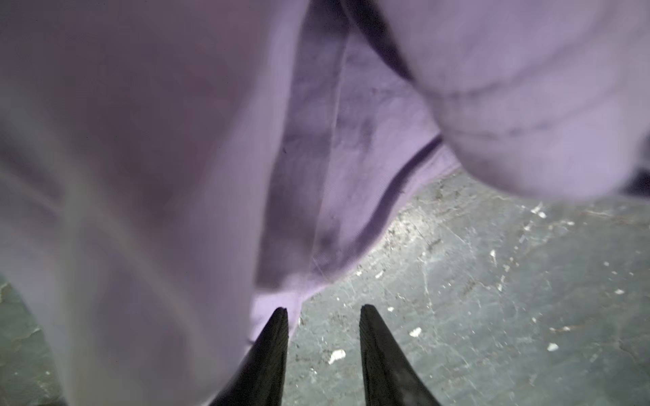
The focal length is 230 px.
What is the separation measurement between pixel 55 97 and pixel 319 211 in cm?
11.1

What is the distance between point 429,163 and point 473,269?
0.229 ft

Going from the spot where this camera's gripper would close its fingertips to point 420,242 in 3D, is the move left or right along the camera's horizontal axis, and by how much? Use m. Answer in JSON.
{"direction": "right", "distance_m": 0.053}

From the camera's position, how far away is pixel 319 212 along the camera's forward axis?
0.111m

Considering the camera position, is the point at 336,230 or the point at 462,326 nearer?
the point at 336,230

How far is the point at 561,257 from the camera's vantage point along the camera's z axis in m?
0.136

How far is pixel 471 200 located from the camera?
0.118m

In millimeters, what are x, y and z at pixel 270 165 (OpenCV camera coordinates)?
(-24, -12, 101)

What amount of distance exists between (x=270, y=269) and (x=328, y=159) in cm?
6.1

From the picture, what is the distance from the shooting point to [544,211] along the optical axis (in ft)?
0.408

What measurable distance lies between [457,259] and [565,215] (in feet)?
0.211

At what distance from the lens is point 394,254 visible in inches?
4.84

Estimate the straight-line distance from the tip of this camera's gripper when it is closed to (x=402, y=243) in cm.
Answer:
5.7

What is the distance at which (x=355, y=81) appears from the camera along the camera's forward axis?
93mm

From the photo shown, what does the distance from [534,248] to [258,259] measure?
157 millimetres

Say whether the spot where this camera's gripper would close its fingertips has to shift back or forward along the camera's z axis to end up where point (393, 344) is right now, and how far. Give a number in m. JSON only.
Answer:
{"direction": "back", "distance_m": 0.022}

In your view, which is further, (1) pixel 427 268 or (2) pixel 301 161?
(1) pixel 427 268

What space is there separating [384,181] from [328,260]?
4.7 cm

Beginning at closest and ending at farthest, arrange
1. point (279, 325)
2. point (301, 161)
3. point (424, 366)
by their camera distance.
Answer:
point (279, 325), point (301, 161), point (424, 366)

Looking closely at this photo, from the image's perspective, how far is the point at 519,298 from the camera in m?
0.144

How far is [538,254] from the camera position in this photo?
13.4 cm

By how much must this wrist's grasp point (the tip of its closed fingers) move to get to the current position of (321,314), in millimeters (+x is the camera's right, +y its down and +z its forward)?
(-1, 14, 37)

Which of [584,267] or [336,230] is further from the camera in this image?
[584,267]

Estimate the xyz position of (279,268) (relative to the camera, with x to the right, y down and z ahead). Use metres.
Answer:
(-0.024, 0.035, 0.118)

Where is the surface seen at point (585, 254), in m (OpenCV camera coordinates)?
(0.159, 0.034, 0.138)

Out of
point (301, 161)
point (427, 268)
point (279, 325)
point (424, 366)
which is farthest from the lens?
point (424, 366)

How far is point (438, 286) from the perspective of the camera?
133mm
